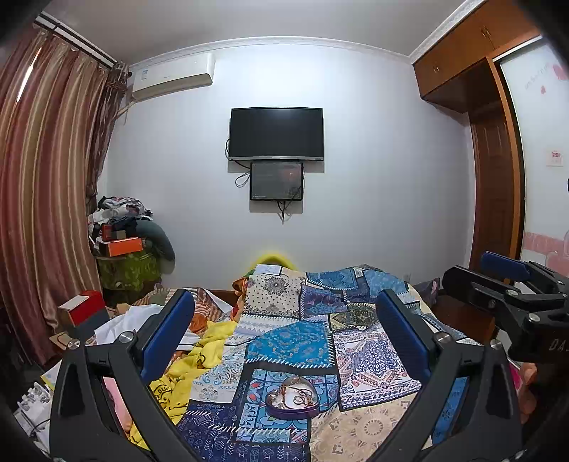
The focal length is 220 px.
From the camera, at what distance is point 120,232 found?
126.5cm

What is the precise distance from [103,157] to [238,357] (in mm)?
2232

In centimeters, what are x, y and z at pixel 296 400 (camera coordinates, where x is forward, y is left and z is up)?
(31.4, -2.1, -31.9)

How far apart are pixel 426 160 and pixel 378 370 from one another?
6.497 ft

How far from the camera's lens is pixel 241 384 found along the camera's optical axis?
381 mm

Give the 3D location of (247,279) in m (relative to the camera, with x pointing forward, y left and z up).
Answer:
(0.944, 0.167, -0.225)

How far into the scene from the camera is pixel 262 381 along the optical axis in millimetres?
386

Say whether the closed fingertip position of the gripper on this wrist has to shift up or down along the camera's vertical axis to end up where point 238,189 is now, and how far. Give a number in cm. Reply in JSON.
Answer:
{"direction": "up", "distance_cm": 35.3}

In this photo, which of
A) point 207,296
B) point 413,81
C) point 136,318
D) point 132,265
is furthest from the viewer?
point 413,81

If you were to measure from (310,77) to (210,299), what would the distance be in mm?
1888

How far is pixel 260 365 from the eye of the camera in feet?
1.426

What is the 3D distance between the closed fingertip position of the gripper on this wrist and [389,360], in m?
0.432

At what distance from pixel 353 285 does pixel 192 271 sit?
4.516 ft

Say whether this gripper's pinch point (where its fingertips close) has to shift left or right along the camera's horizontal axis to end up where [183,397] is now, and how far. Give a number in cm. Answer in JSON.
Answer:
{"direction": "left", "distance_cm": 24.5}

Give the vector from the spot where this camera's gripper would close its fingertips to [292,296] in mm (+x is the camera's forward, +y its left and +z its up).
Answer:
(734, -28, -240)

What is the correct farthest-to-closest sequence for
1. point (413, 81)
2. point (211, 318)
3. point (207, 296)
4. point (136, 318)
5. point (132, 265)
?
point (413, 81), point (132, 265), point (207, 296), point (211, 318), point (136, 318)

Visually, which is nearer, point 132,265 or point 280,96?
point 132,265

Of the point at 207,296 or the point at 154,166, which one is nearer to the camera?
the point at 207,296

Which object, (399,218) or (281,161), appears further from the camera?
(399,218)

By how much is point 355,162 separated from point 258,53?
1366mm

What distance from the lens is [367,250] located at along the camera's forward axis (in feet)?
5.821

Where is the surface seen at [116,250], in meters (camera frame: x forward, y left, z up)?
(1.190, 1.176, -0.145)

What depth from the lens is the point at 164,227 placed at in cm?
171.4

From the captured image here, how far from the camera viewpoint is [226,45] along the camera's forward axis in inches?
59.05

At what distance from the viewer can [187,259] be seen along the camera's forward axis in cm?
175.6

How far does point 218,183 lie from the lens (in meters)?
1.684

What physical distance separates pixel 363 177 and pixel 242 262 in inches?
48.08
